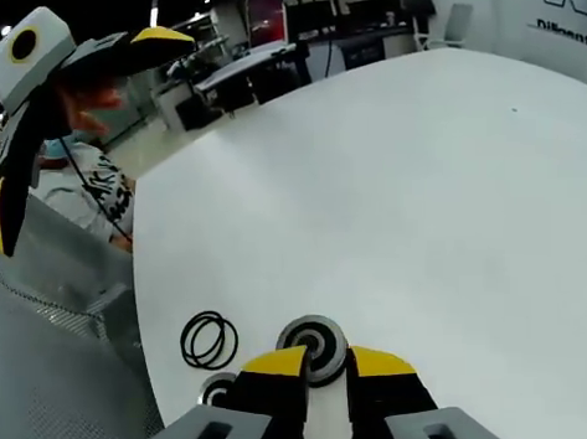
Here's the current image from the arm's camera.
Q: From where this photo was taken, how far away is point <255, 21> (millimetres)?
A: 653mm
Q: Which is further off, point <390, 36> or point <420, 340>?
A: point <390, 36>
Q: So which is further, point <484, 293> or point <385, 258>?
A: point <385, 258>
